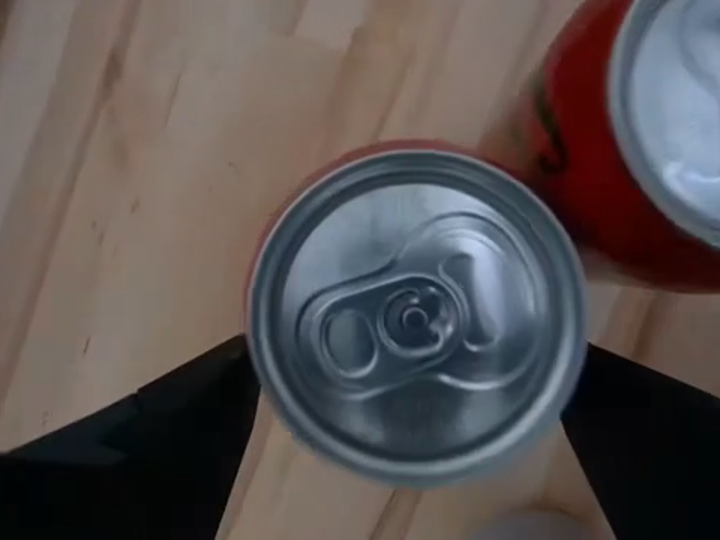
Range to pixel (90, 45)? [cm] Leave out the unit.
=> 20.0
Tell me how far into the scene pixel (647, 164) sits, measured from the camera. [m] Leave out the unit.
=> 0.073
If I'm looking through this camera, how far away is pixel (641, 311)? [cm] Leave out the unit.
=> 19.2
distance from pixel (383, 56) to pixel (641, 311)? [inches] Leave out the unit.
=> 5.7
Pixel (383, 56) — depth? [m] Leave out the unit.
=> 0.195
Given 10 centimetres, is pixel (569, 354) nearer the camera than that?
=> yes
